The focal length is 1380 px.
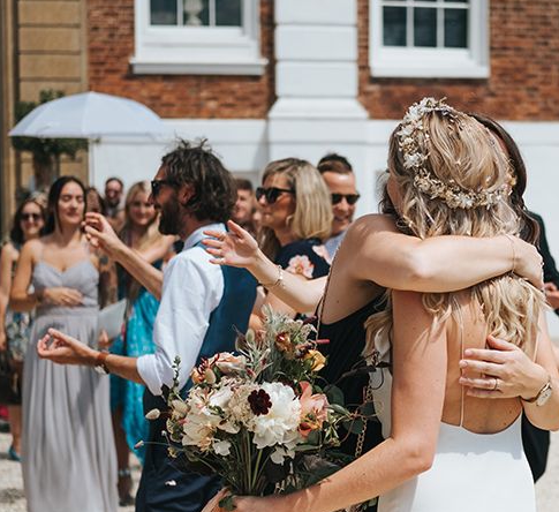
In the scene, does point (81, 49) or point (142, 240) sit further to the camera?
point (81, 49)

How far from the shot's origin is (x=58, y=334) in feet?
16.3

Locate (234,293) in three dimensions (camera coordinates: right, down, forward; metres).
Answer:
(-0.16, 0.13, 4.87)

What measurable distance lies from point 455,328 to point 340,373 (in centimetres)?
35

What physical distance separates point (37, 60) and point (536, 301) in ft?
43.5

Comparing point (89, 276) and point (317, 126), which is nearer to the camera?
point (89, 276)

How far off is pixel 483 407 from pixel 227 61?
1341 centimetres

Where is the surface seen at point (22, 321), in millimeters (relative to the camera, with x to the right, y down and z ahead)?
(-1808, 458, 9723)

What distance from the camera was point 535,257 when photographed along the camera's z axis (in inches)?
127

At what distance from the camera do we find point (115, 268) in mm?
9070

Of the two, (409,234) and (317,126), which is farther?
(317,126)

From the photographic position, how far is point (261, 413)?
3.05 meters

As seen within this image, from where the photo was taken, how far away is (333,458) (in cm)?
318

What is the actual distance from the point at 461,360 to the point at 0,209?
45.9ft

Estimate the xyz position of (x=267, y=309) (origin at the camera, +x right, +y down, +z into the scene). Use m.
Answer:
(-0.03, 0.13, 3.30)

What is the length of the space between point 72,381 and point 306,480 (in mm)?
4700

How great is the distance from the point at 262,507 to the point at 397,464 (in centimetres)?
34

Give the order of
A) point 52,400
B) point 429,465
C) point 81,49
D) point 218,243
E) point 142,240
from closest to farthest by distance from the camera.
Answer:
point 429,465
point 218,243
point 52,400
point 142,240
point 81,49

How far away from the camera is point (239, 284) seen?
4.89m

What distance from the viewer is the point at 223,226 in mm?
5037

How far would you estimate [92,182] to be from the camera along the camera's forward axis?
15951 millimetres

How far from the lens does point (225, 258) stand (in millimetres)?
4102

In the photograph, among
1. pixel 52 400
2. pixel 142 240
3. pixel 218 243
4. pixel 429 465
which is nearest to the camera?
pixel 429 465
